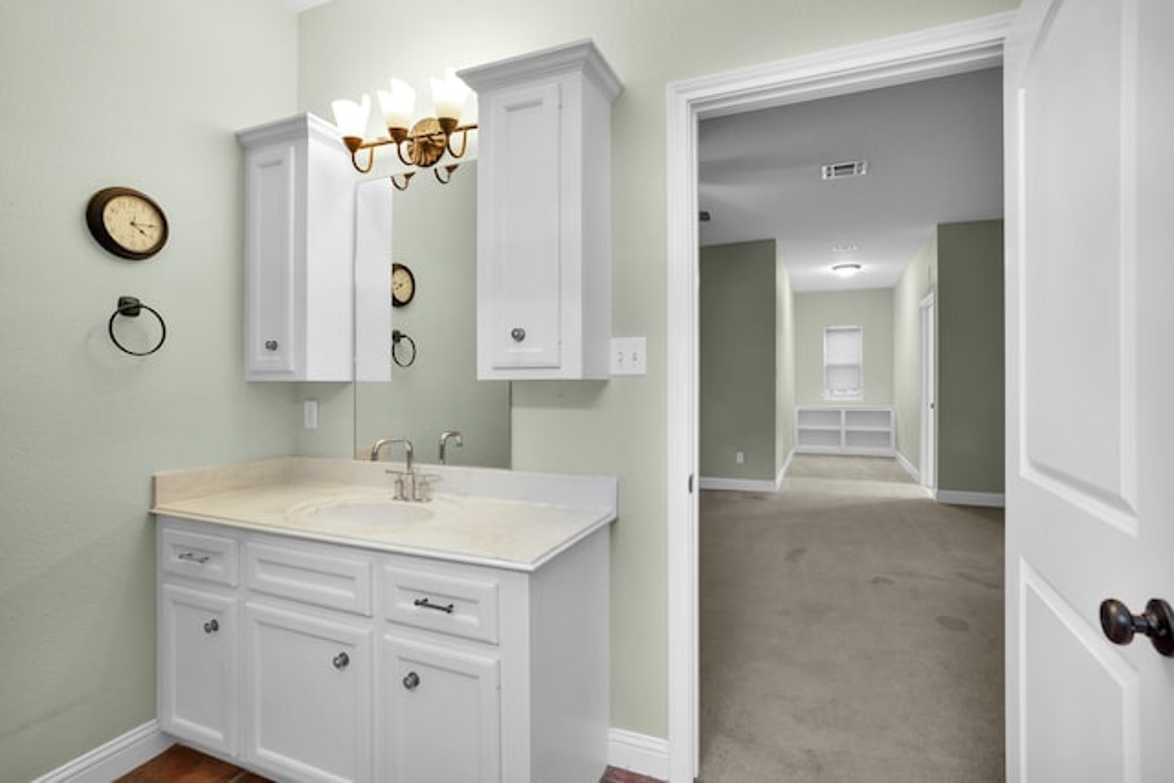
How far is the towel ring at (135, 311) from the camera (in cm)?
186.8
